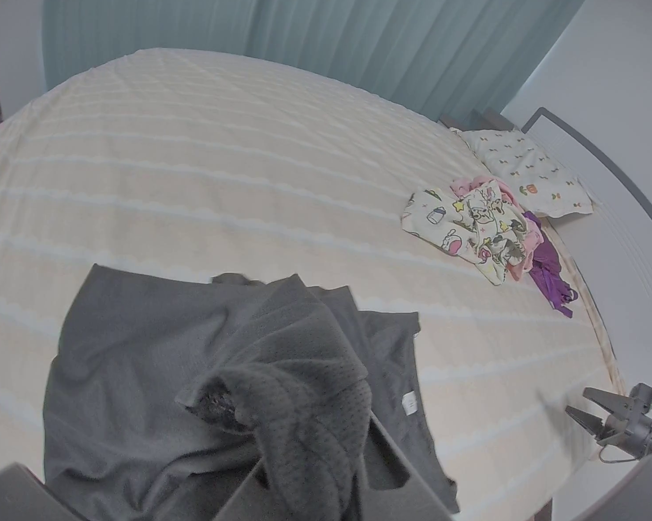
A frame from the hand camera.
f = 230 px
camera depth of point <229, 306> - 159 mm
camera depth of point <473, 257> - 350 mm
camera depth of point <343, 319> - 202 mm
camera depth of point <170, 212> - 224 mm
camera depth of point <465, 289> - 308 mm
